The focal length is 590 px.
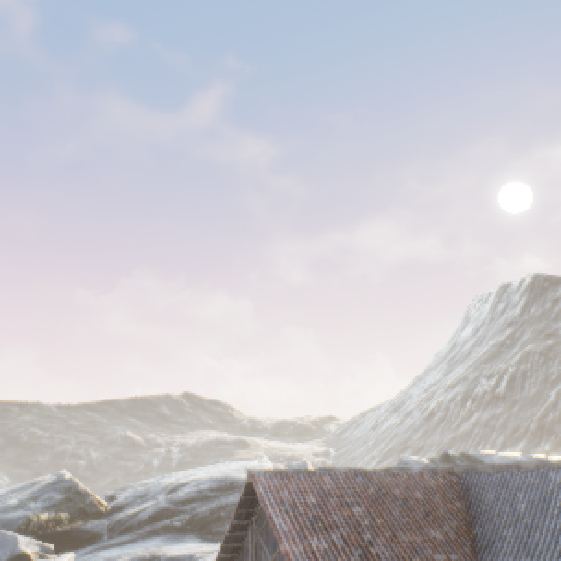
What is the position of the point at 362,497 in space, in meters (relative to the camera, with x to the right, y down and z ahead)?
(2.39, 6.35, 17.85)

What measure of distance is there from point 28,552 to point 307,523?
16.1 meters

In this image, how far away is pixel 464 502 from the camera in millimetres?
19325

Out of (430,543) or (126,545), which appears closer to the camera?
(430,543)

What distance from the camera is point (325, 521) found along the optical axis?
16551 millimetres

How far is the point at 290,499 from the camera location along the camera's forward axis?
1685 centimetres

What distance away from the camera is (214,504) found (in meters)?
32.9

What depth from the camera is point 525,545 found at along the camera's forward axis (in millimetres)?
16311

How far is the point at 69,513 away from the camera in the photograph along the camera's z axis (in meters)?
33.0

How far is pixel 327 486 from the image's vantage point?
17.8 m

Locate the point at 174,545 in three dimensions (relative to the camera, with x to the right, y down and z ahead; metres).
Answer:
(-5.03, 12.45, 28.67)

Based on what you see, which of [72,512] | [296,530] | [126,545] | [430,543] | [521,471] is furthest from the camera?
[72,512]

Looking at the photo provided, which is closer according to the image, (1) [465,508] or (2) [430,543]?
(2) [430,543]

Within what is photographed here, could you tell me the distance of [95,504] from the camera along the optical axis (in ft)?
114

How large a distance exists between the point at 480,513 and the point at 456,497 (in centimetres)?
111

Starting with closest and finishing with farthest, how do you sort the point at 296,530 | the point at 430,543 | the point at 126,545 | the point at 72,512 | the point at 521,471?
the point at 296,530, the point at 430,543, the point at 521,471, the point at 126,545, the point at 72,512

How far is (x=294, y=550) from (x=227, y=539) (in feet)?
12.3

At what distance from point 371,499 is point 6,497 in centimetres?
2456

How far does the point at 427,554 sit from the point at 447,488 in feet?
11.2

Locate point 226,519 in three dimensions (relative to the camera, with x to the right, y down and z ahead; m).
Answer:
(-2.93, 12.67, 32.30)

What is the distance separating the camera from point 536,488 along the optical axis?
1742cm

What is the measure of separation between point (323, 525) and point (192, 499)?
18.9 meters

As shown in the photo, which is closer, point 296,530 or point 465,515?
point 296,530
